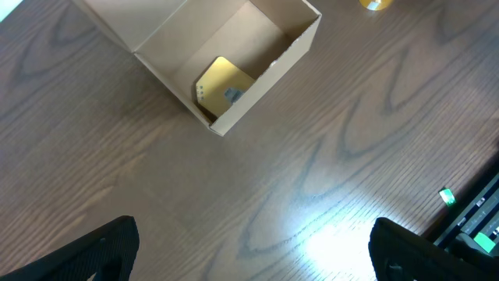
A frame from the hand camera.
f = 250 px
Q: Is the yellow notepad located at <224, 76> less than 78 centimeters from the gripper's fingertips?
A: yes
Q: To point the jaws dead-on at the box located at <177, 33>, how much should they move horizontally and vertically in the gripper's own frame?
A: 10.0 centimeters to the left; 5.2 centimeters up
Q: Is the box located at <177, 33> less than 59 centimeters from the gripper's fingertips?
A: yes
